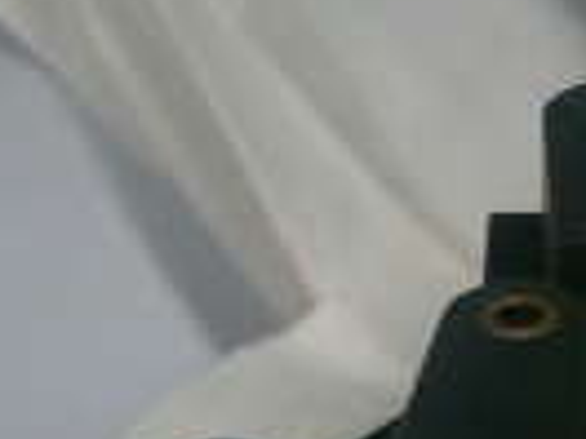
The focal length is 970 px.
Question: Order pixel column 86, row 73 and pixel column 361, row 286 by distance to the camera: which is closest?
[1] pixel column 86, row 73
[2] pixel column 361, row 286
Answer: 2

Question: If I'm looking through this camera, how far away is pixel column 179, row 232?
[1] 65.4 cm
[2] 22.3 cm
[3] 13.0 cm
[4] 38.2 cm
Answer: 2

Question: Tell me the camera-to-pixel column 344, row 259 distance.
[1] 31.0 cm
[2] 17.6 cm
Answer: 2

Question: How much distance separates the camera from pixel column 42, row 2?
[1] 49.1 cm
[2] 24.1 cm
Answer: 2

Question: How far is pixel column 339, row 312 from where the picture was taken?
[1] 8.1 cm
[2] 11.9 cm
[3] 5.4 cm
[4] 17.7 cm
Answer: 4

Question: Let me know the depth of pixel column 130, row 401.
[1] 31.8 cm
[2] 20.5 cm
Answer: 2

